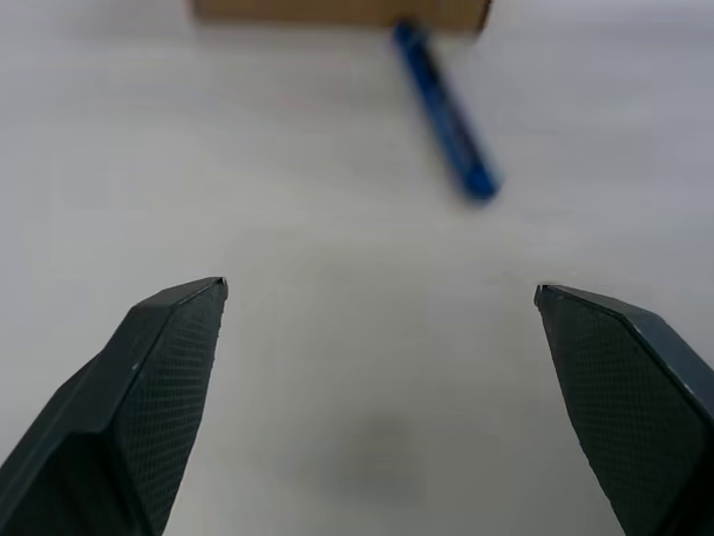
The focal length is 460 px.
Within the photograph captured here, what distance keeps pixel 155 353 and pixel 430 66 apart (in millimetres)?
190

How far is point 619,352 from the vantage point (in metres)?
0.072

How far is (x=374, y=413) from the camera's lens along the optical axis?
111mm

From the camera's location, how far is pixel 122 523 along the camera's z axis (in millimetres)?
62

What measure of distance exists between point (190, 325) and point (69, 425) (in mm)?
27

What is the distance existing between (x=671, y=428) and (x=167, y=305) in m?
0.076

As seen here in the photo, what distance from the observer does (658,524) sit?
0.064 metres

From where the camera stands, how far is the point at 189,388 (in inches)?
3.07

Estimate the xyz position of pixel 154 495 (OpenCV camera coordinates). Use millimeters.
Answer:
(-29, 33, 65)

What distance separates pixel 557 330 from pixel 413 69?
0.157m

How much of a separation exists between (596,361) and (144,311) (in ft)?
0.247

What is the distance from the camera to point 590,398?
81 millimetres

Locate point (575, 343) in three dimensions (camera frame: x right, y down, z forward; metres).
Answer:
(0.040, 0.014, 0.085)

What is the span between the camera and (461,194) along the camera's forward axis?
168mm

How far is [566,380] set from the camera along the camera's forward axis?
89 millimetres

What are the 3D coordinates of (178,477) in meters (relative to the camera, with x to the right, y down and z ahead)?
(-0.029, 0.034, 0.074)

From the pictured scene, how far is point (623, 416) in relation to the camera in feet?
0.235

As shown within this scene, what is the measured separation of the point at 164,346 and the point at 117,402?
12 mm
